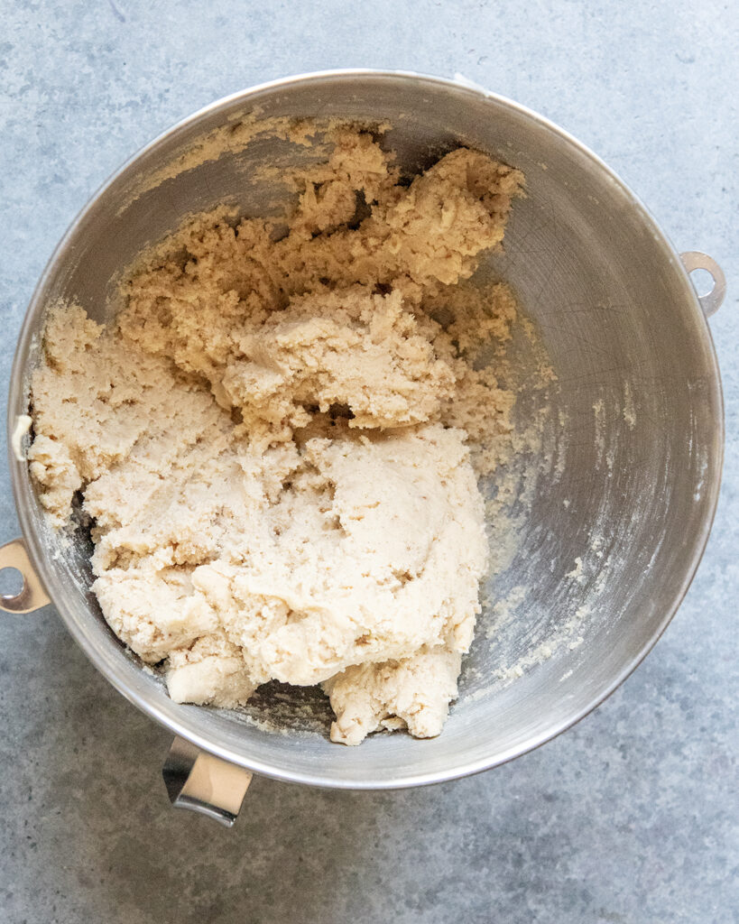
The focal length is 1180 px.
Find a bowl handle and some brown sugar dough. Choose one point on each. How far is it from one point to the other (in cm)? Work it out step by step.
Bowl handle: at (204, 781), depth ≈ 37.5 cm
Brown sugar dough: at (292, 441), depth ≈ 42.5 cm
Difference in the image plane ≈ 11.2 cm
Depth difference = 42.5 - 37.5 = 5.0 cm
Total distance = sqrt(difference in the image plane^2 + depth difference^2) = sqrt(11.2^2 + 5.0^2) = 12.3 cm
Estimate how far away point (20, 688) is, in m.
0.434
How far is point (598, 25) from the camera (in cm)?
44.1
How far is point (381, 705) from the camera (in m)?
0.404
